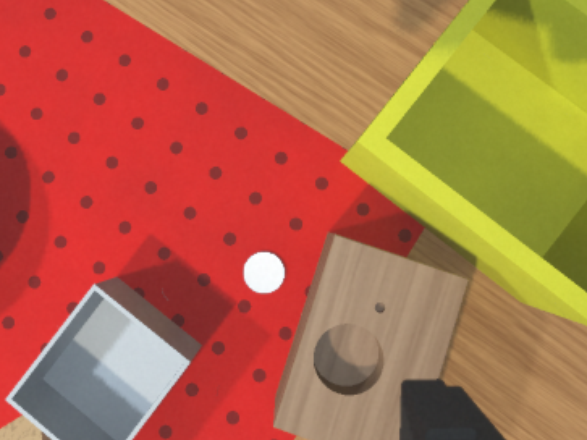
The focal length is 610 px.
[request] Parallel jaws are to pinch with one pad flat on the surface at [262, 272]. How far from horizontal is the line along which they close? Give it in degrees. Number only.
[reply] 90
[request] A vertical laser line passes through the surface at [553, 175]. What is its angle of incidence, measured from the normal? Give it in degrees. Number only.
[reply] 0
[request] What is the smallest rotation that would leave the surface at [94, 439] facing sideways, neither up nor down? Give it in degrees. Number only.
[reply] 0
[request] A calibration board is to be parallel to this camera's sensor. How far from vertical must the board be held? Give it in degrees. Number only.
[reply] 89
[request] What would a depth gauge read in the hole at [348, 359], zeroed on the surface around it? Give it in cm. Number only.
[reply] 1.6
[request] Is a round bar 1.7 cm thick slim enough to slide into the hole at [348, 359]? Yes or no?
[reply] Yes
